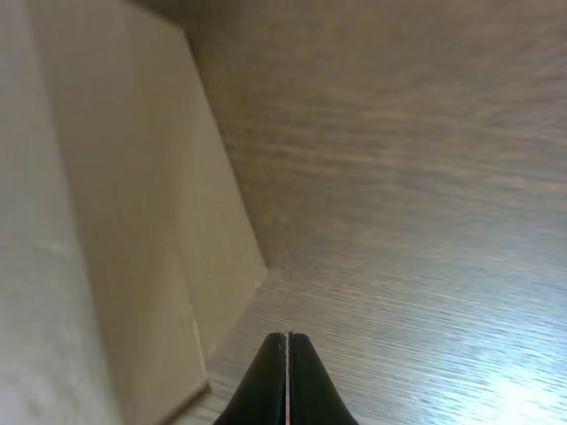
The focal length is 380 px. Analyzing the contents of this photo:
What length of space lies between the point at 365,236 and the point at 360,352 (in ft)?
0.220

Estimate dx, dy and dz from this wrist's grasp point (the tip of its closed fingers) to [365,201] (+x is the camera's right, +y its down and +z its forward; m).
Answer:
(0.041, -0.040, 0.100)

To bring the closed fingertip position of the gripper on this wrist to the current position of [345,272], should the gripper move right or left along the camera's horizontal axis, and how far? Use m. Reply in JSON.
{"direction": "right", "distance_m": 0.032}

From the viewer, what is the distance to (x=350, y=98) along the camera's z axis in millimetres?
186

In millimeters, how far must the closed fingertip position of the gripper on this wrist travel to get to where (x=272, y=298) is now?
124

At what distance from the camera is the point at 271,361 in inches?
2.98

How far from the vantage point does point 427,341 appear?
0.204 metres

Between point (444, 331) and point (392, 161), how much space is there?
9.4 centimetres

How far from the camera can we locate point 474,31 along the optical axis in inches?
6.64

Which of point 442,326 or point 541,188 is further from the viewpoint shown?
point 442,326

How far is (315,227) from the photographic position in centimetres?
20.4

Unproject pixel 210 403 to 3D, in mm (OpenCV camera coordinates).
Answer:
(-46, 121, 244)

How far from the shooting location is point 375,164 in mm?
190

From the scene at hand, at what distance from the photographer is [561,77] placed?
0.165 meters

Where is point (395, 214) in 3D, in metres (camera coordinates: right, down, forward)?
(0.057, 0.001, 0.193)

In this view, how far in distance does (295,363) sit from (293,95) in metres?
0.146

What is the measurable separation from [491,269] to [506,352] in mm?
46

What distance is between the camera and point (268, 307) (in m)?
0.220

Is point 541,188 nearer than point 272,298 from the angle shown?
Yes

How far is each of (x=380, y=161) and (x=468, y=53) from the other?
0.061 m

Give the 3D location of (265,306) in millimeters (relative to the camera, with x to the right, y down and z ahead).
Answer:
(-10, 54, 220)

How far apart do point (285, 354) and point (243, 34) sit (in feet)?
0.533

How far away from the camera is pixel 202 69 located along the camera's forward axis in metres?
0.199

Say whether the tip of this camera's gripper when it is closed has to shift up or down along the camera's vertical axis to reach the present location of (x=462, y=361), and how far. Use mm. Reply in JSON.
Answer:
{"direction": "down", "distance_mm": 45}

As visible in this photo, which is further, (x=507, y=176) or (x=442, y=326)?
(x=442, y=326)
